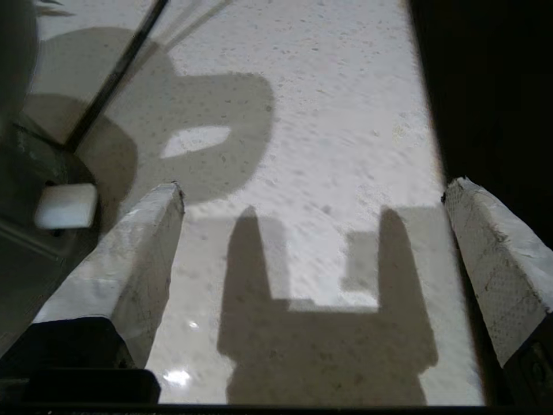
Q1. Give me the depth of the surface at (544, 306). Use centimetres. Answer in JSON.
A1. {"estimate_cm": 7.1}

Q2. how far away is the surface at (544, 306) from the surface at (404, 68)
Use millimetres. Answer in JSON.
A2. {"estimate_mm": 171}

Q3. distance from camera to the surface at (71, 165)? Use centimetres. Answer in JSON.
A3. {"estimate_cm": 19.2}

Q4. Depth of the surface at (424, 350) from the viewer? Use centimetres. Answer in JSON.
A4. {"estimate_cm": 14.8}

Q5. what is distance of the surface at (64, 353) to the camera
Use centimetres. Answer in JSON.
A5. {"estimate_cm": 6.6}

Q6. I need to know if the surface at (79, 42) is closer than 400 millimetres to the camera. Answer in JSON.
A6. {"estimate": true}

